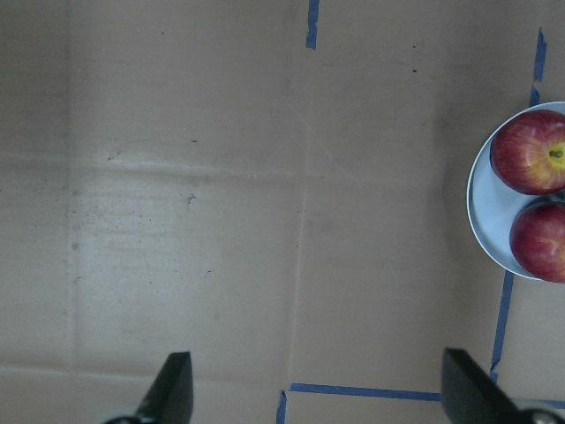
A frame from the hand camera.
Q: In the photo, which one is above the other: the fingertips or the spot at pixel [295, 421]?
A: the fingertips
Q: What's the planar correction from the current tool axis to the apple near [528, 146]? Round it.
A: 20 cm to the right, 10 cm up
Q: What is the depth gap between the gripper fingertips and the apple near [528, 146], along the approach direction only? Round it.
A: 21 cm
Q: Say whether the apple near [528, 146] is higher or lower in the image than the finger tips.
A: higher
